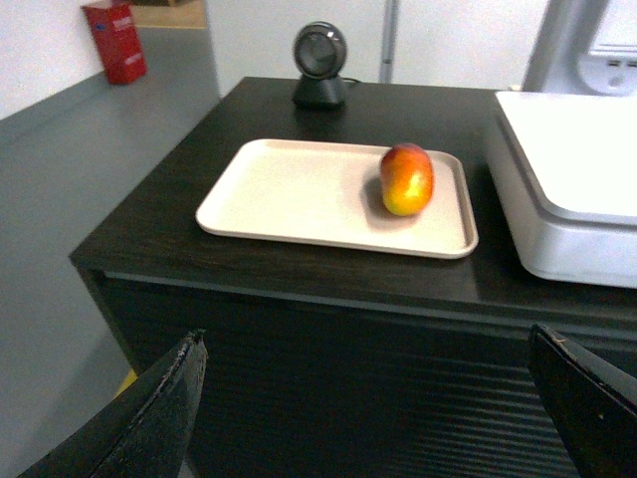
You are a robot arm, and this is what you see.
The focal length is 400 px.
[request] lateral delta fingertips to the dark red mango seen at (407, 178)
Round it.
[reply] right: 8 centimeters
[request] The flat beige tray seen at (300, 194), left or right of the fingertips, and how much? Round it.
[reply] left: 4 centimeters
[request] From where this photo was taken, how far away is the dark red mango seen at (407, 178)? Round it.
[reply] 43 centimeters
[request] Forward distance along the gripper's axis, fingertips to the flat beige tray seen at (300, 194)? Round it.
[reply] 38 centimeters
